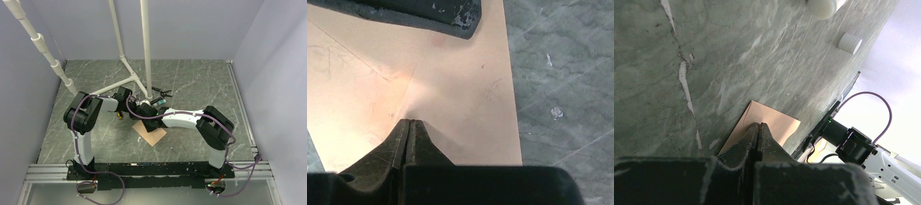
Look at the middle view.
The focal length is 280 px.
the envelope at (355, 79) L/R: left
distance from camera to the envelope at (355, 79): 14.5 centimetres
